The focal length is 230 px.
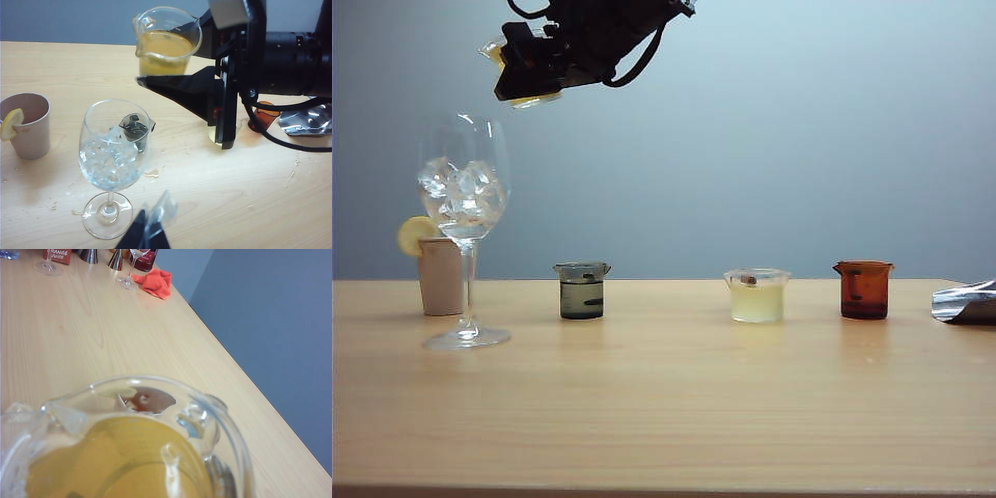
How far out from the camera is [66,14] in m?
0.66

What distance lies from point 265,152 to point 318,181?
0.401 ft

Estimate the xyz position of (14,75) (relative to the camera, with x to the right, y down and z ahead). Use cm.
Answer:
(-36.1, -11.5, 54.9)

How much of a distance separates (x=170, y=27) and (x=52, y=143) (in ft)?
1.08

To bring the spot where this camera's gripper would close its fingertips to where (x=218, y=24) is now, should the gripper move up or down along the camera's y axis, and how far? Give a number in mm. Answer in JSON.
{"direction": "up", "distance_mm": 102}

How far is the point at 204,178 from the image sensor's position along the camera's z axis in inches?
17.94

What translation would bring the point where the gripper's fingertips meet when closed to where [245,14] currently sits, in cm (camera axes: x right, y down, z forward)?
(5.4, -10.4, 4.6)

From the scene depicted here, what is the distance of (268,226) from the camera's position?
0.41 meters

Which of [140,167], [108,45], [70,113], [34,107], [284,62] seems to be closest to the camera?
[284,62]

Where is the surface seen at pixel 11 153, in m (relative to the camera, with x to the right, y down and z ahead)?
(-0.272, 0.048, 0.404)

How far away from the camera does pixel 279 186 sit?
1.593ft

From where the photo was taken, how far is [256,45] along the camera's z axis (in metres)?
0.18

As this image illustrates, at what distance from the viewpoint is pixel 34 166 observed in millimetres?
396

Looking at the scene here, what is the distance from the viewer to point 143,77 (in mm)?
229

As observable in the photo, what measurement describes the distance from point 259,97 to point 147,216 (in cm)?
52.2

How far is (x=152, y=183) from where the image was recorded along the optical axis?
0.42 meters

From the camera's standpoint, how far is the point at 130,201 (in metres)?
0.39

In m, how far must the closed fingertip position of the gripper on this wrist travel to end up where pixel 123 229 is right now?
0.29

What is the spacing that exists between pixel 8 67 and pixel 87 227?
449 millimetres

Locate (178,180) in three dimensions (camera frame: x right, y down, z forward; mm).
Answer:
(15, 103, 440)

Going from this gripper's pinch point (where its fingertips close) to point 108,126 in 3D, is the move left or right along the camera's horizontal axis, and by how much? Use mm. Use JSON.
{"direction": "left", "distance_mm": 62}

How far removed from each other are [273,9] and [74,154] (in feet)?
3.07

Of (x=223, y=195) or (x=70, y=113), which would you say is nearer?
(x=223, y=195)

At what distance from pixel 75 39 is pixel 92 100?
0.28m

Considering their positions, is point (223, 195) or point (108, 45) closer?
point (223, 195)

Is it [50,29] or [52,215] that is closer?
[52,215]

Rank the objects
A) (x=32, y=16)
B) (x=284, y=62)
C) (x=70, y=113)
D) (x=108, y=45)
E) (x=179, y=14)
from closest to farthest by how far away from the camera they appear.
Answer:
1. (x=284, y=62)
2. (x=179, y=14)
3. (x=70, y=113)
4. (x=32, y=16)
5. (x=108, y=45)
